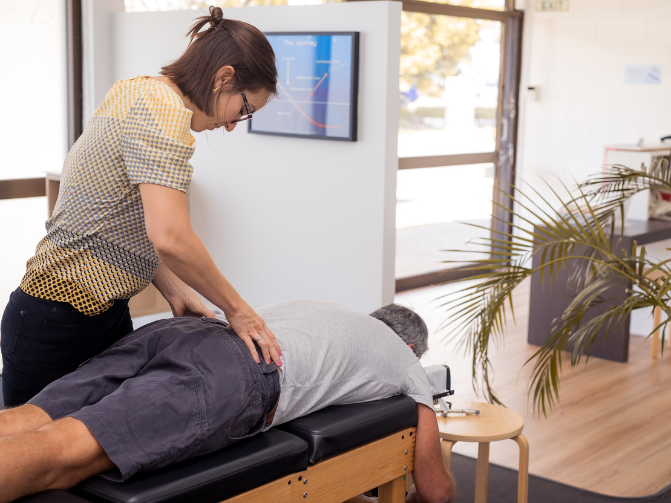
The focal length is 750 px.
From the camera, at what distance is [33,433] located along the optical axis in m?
1.30

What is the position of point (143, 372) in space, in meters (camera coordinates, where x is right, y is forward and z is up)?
(-0.39, 1.55, -0.25)

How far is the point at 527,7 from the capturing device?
5.75 meters

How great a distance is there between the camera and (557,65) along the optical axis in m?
5.65

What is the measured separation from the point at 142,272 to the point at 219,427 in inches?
14.5

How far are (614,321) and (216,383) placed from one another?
9.31 feet

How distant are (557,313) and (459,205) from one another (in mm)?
1809

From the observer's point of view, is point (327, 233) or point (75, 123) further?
point (75, 123)

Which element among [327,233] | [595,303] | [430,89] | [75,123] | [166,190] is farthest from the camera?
[430,89]

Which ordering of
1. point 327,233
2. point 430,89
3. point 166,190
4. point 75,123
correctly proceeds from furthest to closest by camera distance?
point 430,89 → point 75,123 → point 327,233 → point 166,190

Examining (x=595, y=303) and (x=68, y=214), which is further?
(x=595, y=303)

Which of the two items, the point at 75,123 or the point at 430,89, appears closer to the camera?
the point at 75,123

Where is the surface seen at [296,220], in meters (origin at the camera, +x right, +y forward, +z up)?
(-0.17, 3.29, 0.14)

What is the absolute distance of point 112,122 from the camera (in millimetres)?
1439

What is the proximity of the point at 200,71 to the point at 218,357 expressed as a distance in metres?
0.57

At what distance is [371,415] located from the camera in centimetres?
169

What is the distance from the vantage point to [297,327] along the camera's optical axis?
168cm

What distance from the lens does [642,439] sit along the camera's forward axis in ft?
9.35

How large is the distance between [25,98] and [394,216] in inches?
73.0

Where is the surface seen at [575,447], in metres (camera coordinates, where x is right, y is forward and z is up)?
(0.89, 2.76, -0.73)

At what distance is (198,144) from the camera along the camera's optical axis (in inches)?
140

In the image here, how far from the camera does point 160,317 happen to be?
400 cm

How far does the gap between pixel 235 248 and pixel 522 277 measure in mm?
1726
